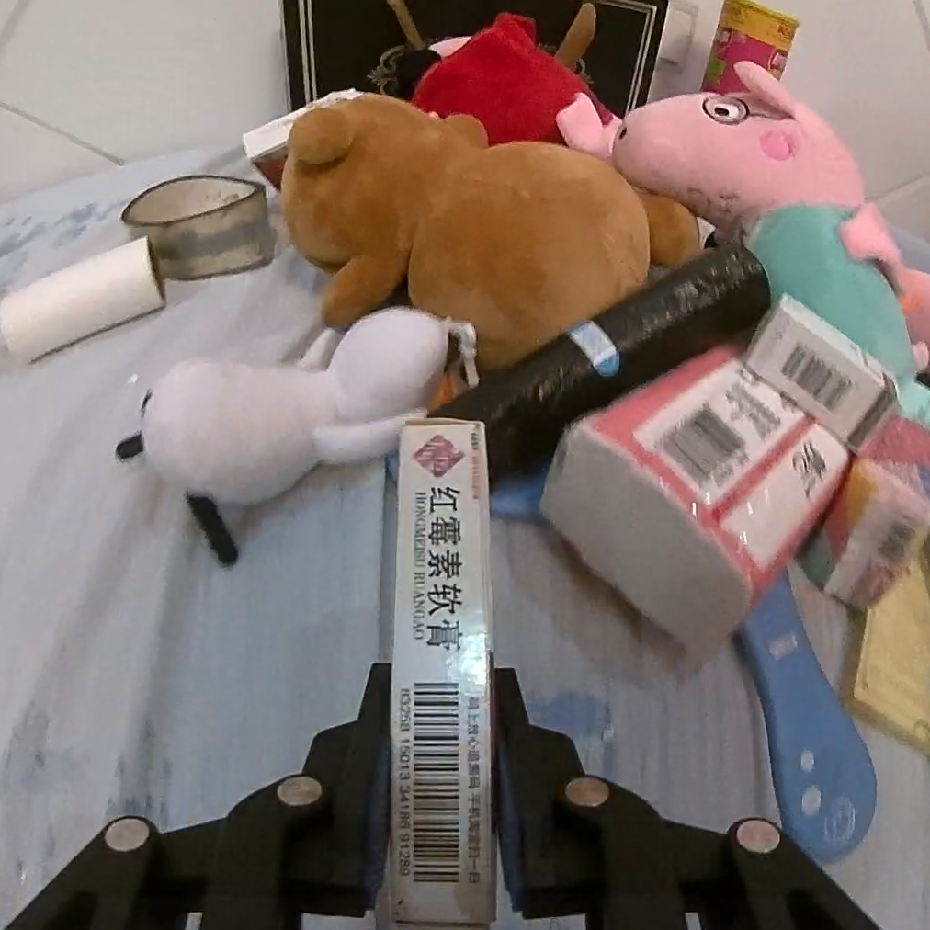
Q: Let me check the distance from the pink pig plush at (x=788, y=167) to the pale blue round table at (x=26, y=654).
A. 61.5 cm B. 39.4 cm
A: B
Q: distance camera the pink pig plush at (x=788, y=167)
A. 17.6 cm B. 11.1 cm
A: A
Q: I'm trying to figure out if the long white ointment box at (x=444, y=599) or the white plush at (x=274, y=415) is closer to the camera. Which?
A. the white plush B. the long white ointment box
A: B
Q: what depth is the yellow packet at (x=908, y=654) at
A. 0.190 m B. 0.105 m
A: A
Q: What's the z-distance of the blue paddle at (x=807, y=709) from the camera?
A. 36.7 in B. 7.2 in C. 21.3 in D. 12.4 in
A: B
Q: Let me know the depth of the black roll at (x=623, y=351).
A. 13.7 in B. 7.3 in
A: B
